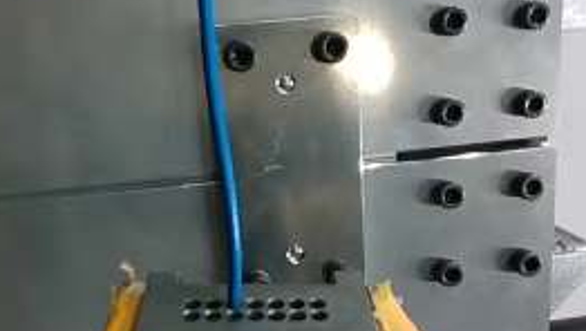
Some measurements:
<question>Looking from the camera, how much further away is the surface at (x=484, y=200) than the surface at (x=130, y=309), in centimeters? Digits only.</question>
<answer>13.4</answer>
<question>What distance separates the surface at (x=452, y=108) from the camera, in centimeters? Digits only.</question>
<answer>24.2</answer>
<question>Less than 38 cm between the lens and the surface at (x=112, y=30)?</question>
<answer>Yes.</answer>
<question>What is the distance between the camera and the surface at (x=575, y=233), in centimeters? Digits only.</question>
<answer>30.4</answer>
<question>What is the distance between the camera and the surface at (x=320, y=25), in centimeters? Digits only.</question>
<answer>22.5</answer>
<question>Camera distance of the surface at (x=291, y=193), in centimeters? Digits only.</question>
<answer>23.2</answer>
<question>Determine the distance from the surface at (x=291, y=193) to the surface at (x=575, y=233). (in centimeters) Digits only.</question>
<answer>14.5</answer>
